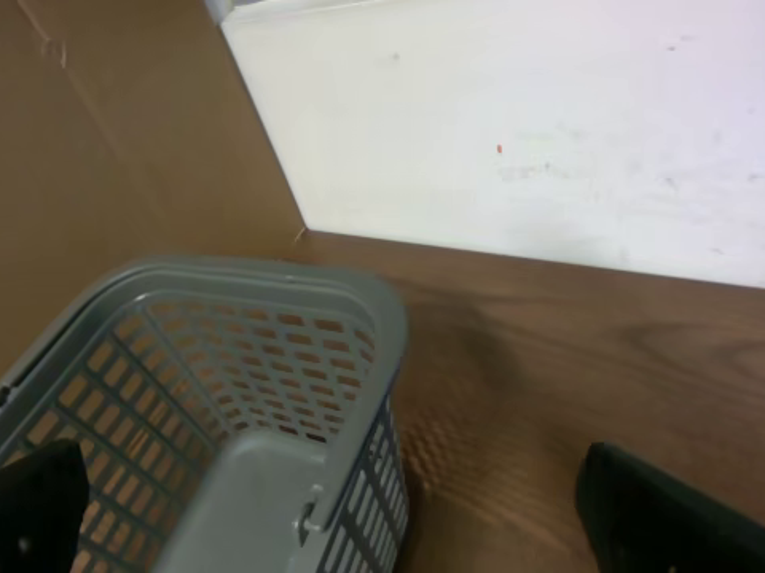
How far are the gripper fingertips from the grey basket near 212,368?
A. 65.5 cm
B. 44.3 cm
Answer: B
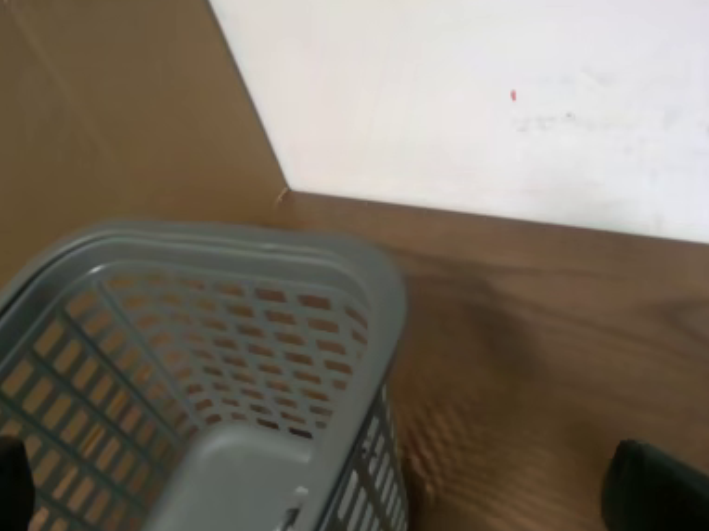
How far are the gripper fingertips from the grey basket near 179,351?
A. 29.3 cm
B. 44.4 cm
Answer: B
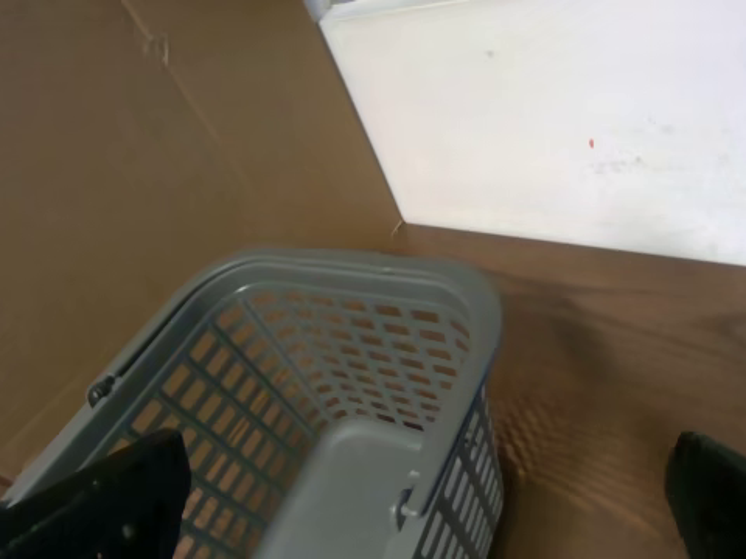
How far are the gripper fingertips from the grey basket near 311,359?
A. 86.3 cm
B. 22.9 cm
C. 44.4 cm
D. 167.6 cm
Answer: C
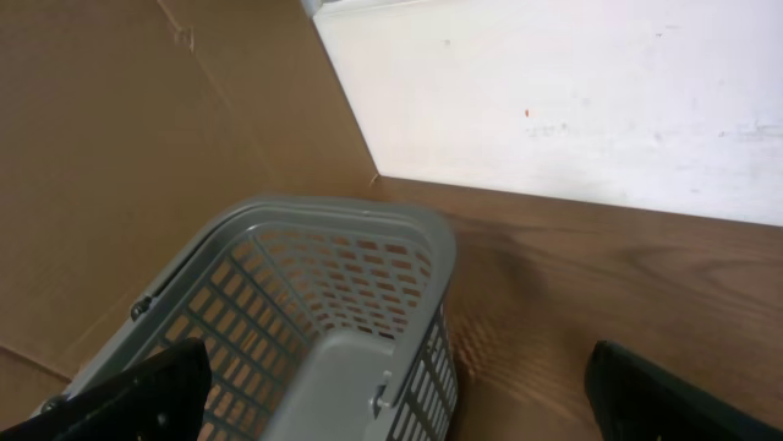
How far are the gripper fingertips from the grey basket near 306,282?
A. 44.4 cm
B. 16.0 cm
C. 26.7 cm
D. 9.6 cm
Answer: A
